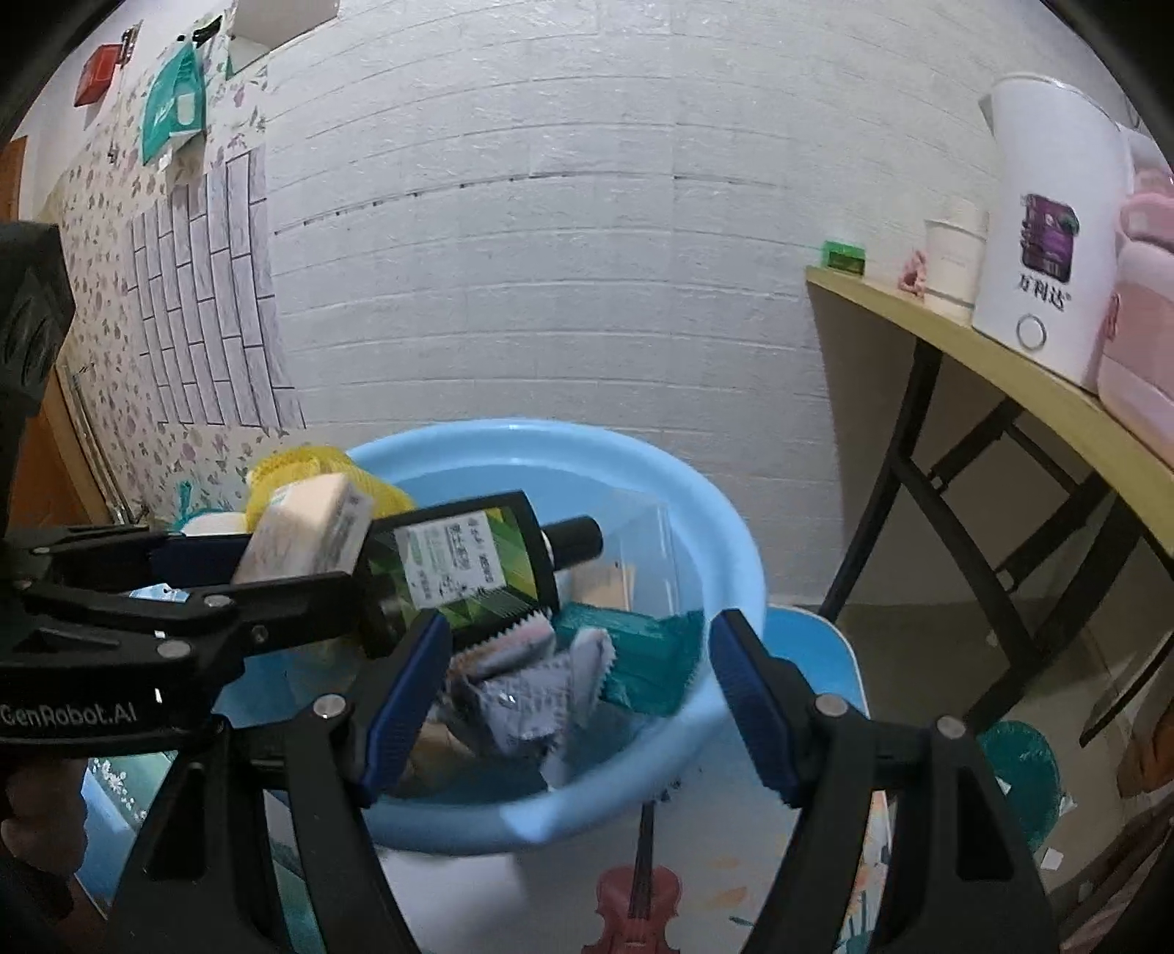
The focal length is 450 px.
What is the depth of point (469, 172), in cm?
50.6
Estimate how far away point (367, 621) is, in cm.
14.7
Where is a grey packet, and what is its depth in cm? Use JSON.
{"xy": [527, 690], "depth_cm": 12.0}
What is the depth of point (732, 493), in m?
0.744
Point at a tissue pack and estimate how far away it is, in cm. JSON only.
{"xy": [307, 536], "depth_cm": 12.4}
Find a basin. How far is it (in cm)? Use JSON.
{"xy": [660, 470], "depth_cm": 24.4}
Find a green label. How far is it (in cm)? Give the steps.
Pixel: (461, 566)
Endpoints: (441, 518), (464, 626)
Span in the image = √((464 − 441)² + (626 − 518)²) = 110 px
Actual span ≈ 4.5 cm
Distance from the camera = focal length × actual span ÷ span in the image = 450 × 4.5 ÷ 110 = 18.4 cm
